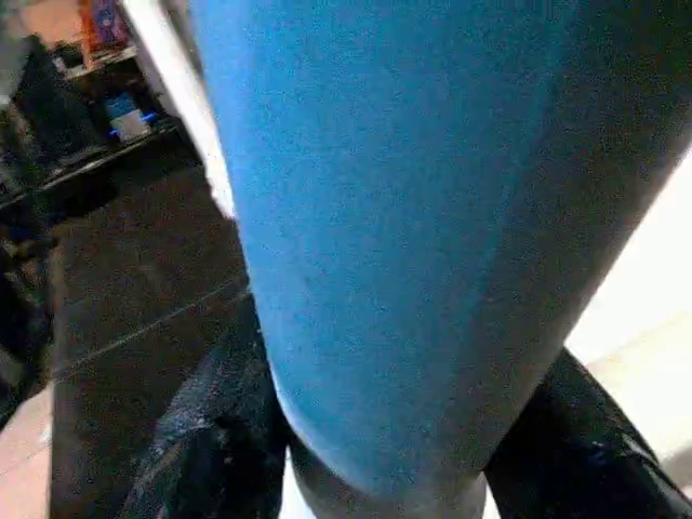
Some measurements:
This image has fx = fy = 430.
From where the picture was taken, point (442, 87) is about 3.2cm away.
